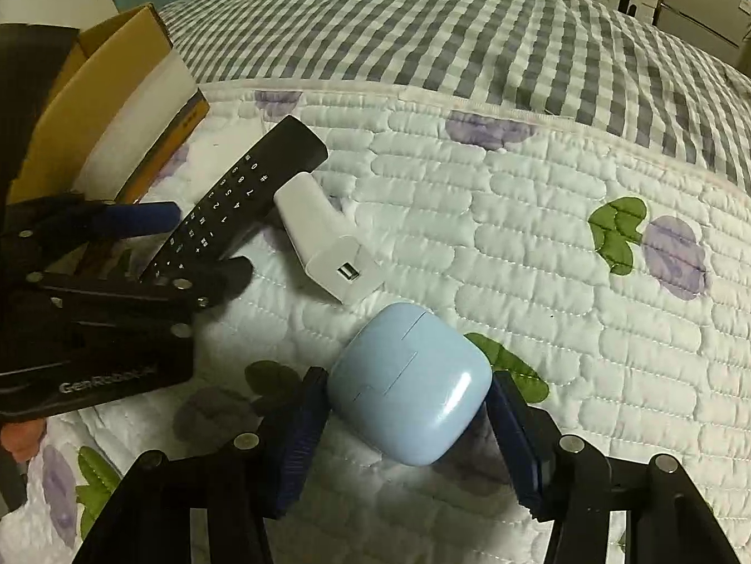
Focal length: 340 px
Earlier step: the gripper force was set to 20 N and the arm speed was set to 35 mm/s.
Query: Compare the depth of the pale blue case located at (410, 403) and the quilt located at (521, 247); which is closer to the camera?
Result: the pale blue case
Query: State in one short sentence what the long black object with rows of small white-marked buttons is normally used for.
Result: It is a remote control, normally used to operate a device such as a TV from a distance.
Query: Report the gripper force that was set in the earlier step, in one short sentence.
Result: The gripper force was set to 20 N.
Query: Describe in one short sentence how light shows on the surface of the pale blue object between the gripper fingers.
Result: A bright, glossy highlight shows on the right side of its smooth surface.
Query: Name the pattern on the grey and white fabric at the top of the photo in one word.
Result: Checkered
